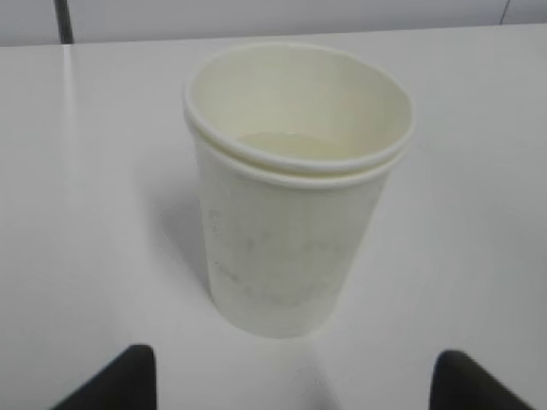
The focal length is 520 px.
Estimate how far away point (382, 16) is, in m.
0.445
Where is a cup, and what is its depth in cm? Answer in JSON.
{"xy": [300, 126], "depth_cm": 19.3}
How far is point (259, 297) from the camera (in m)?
0.175
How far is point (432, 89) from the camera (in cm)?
36.8
